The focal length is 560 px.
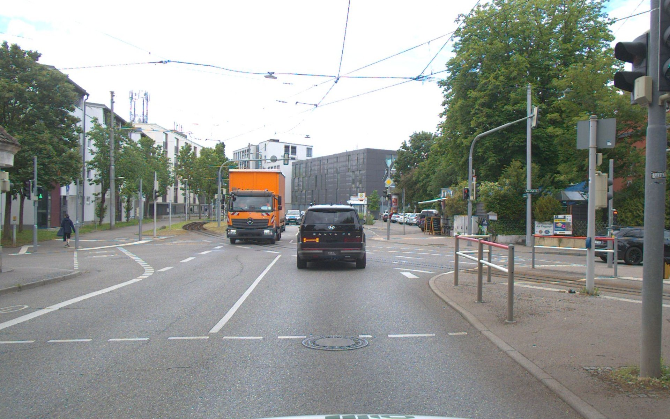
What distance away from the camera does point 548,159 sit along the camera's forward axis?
40.2 m

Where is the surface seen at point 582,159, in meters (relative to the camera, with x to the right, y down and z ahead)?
(13.15, -2.44, 30.63)

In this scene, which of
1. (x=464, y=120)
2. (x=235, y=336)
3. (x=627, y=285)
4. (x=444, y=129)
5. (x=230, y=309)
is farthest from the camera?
(x=444, y=129)

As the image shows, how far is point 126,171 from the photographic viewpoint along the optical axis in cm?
4871

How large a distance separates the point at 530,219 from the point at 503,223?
2036 mm

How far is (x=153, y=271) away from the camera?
15.8 m

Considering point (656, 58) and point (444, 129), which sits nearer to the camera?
point (656, 58)

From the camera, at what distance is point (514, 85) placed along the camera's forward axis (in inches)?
1513

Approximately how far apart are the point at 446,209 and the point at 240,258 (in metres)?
21.0

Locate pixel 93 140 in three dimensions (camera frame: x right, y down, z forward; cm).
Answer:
(-2161, -550, 4933)

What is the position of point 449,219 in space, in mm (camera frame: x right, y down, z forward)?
(7389, 834, 38210)

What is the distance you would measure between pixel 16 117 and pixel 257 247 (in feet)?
53.9

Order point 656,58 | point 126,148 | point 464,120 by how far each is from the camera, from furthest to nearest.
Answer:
point 126,148, point 464,120, point 656,58

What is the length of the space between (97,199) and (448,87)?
3445 centimetres

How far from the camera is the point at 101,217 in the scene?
160ft

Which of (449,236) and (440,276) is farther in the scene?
(449,236)

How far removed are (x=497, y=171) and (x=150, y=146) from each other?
45.5 metres

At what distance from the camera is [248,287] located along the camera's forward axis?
37.5ft

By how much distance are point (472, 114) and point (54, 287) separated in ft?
106

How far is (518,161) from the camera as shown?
39.3m

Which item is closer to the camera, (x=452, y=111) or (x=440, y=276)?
(x=440, y=276)

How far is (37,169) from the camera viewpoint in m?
28.2

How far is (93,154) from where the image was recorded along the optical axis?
47.2m
